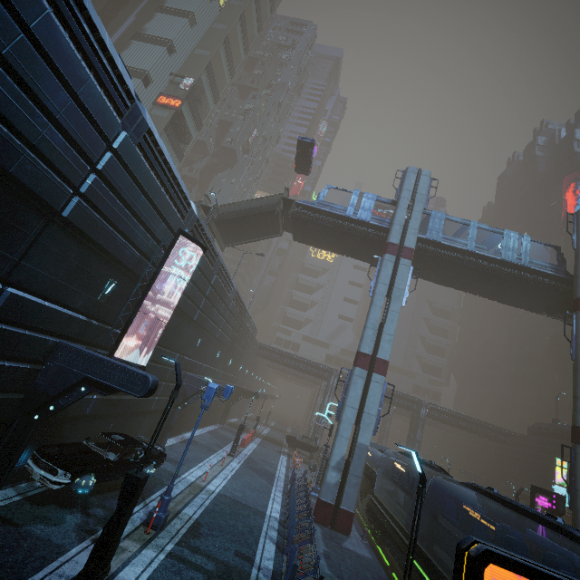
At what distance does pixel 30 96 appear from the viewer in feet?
22.9

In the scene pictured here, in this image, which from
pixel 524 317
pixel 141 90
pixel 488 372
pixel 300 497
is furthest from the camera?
pixel 488 372

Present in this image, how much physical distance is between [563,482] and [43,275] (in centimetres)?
4879

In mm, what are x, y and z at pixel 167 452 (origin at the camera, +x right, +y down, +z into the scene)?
(-8012, 10614, 18922)

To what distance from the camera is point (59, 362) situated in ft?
31.3

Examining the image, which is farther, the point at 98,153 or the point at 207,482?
the point at 207,482

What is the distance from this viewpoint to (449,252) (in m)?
23.8

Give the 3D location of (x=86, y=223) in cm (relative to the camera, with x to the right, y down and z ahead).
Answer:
(-657, -215, 937)

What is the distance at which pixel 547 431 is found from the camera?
37062 millimetres

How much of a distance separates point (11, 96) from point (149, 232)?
20.9 ft

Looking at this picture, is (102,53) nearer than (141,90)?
Yes

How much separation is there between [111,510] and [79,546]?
2398 millimetres

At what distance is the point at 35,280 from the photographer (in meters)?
8.57

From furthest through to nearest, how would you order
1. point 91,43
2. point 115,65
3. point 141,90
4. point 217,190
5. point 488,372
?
point 488,372 > point 217,190 > point 141,90 > point 115,65 > point 91,43

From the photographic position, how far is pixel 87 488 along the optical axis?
9.51m

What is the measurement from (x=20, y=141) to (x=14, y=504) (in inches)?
422

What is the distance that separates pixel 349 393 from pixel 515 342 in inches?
2591

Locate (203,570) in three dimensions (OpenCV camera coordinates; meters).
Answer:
(-2.77, 8.98, 9.29)

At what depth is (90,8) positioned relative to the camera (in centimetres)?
818

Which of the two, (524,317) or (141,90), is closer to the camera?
(141,90)

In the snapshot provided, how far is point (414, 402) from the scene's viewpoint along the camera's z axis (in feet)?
142

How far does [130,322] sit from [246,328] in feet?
75.4

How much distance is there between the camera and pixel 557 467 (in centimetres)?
3222
